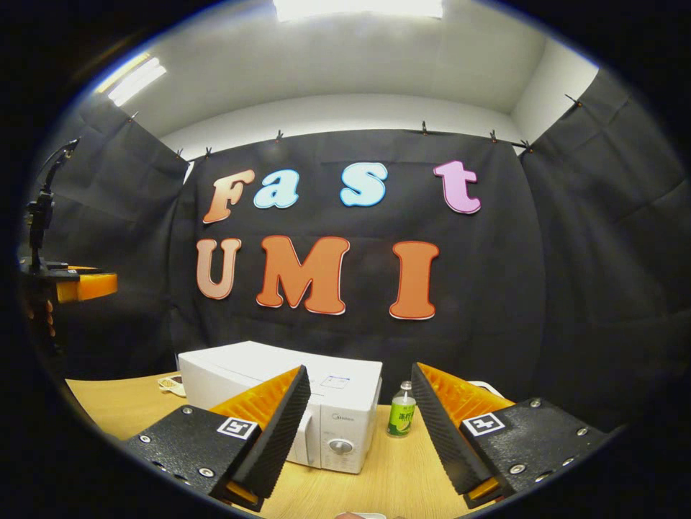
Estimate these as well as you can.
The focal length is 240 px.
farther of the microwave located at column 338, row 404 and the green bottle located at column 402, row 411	the green bottle
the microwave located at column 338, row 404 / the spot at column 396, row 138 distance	44.9 inches
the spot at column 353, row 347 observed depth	29.3 inches
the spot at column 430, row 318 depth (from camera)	28.1 inches
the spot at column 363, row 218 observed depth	32.7 inches
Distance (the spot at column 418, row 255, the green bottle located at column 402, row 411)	22.0 inches
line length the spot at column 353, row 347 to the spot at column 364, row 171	30.4 inches
